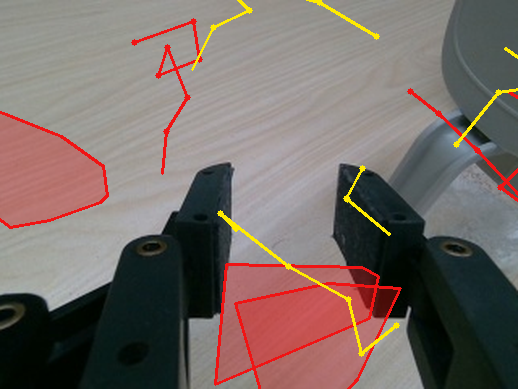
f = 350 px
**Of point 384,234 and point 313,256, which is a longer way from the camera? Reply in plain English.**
The more distant is point 313,256.

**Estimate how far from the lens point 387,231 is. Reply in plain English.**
It's 78mm away.

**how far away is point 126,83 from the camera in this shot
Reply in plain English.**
The depth is 279mm.

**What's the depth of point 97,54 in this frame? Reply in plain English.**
Close to 301mm.

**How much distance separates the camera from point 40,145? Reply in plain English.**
That's 228mm.

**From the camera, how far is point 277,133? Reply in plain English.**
Approximately 259mm.

